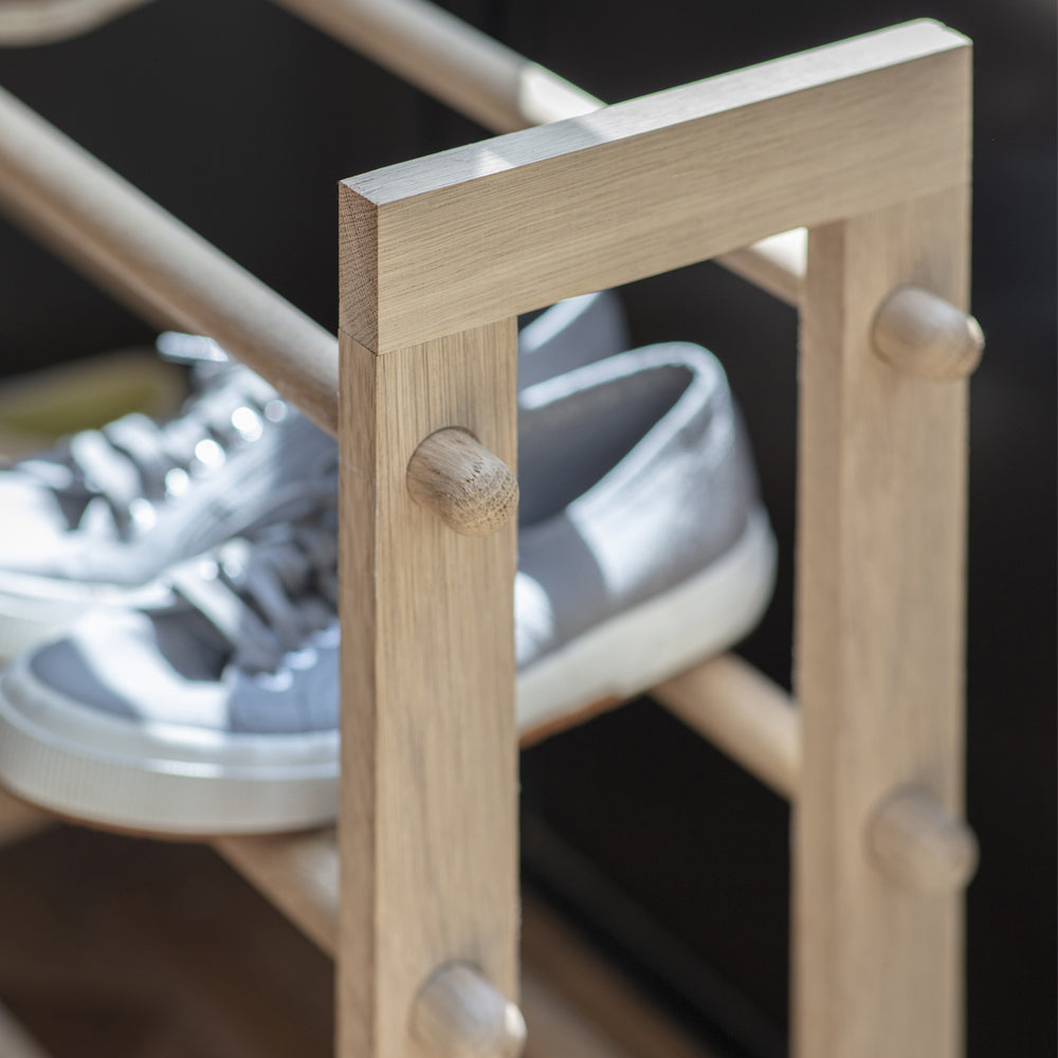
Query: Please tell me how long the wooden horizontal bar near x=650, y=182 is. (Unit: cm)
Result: 17.2 cm
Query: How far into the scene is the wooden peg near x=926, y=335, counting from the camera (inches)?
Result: 28.1 in
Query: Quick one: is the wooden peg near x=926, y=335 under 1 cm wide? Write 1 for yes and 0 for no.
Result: 0
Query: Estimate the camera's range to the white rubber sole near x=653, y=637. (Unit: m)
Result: 0.822 m
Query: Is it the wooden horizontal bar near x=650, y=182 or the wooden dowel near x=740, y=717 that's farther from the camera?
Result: the wooden dowel
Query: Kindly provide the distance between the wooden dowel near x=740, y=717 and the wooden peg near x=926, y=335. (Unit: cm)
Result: 17.4 cm
